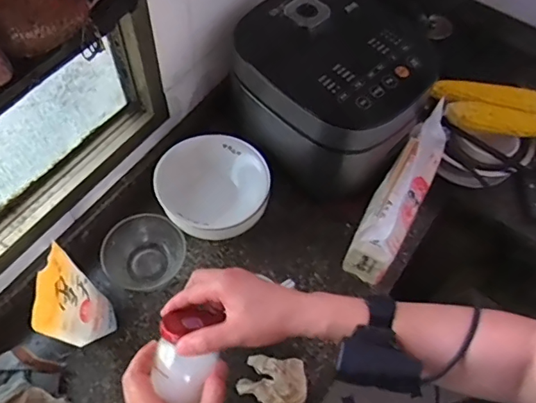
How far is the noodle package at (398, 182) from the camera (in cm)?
80.0
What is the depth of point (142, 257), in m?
0.746
